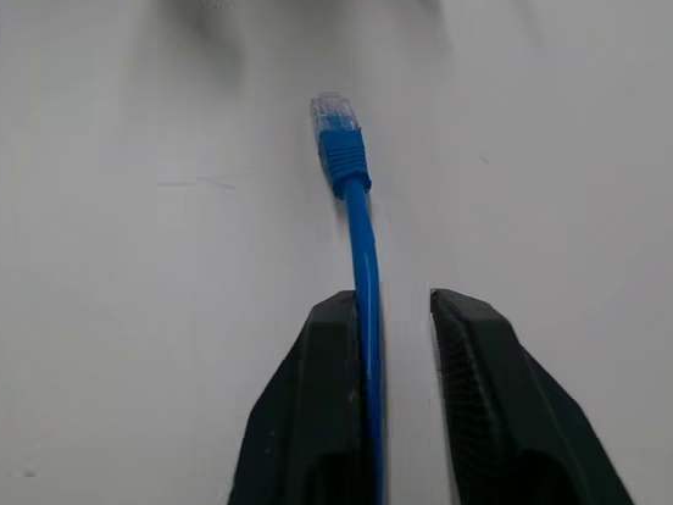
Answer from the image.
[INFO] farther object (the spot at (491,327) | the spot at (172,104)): The spot at (172,104).
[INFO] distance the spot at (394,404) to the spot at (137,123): 0.11m.
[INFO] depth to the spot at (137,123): 0.14m.
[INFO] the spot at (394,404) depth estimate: 0.10m.
